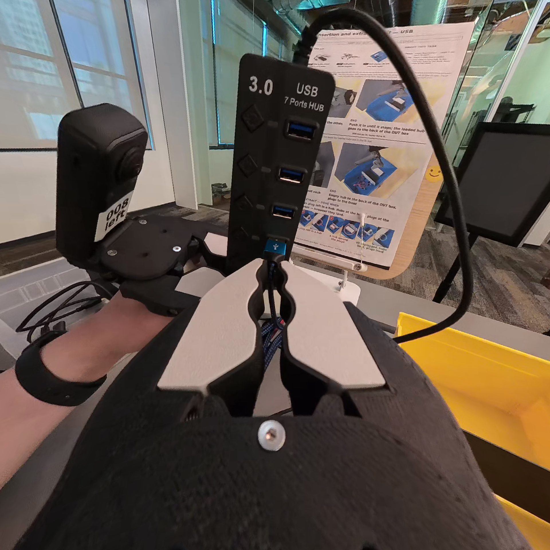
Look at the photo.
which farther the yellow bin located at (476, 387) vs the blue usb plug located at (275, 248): the yellow bin
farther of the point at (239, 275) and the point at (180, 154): the point at (180, 154)
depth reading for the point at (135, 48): 2546 mm
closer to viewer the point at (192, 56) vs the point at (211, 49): the point at (192, 56)
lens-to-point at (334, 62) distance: 435 mm
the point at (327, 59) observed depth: 442 mm
